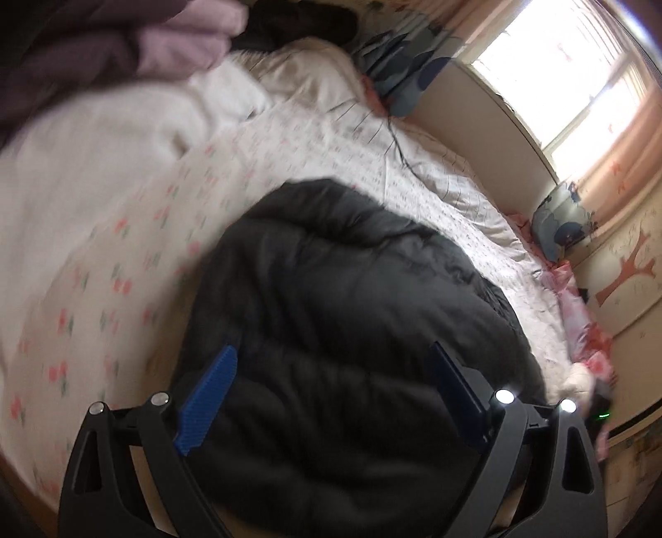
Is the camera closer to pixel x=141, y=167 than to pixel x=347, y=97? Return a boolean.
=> True
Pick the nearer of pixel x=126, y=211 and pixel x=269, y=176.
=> Pixel x=126, y=211, it seems.
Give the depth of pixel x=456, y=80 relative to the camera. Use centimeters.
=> That's 77.3 centimeters.
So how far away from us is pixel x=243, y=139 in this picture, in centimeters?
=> I'd estimate 32.9 centimeters.
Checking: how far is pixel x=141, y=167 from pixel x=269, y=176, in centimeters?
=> It's about 19.1 centimeters.
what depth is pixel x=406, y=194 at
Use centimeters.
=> I'd estimate 58.0 centimeters.
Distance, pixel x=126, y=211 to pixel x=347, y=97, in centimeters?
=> Close to 74.5 centimeters.
